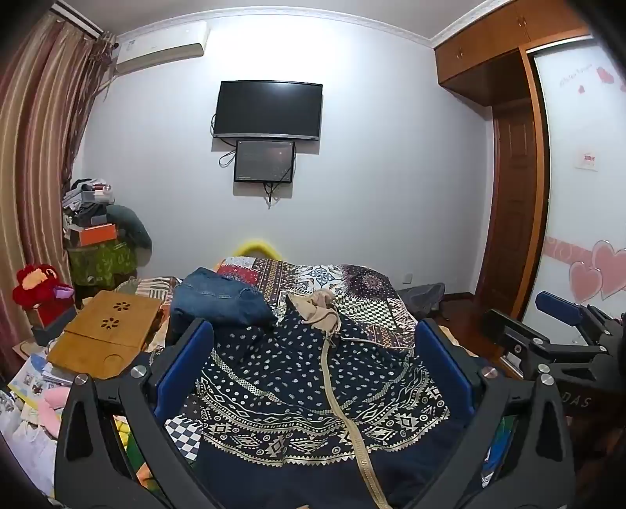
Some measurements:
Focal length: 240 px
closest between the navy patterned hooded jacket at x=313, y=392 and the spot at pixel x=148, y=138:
the navy patterned hooded jacket at x=313, y=392
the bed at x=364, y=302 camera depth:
87 cm
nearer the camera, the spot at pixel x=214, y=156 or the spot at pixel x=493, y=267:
the spot at pixel x=214, y=156
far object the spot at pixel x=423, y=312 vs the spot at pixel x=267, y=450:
the spot at pixel x=423, y=312
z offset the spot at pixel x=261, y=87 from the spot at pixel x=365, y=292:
37 cm
